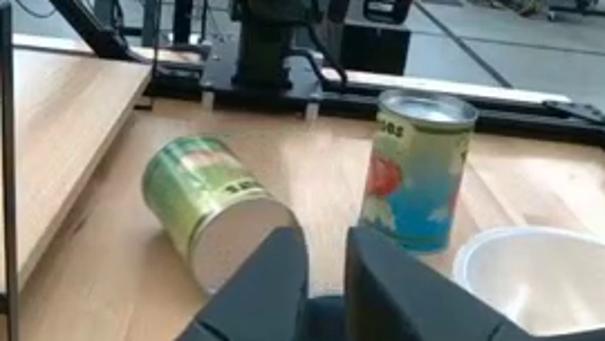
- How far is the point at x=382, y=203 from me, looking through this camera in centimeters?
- 50.9 cm
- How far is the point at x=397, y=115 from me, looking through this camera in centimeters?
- 48.3 cm
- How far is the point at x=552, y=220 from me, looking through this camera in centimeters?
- 59.6 cm
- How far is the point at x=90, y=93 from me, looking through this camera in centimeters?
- 59.9 cm
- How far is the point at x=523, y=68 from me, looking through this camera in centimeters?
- 408.3 cm
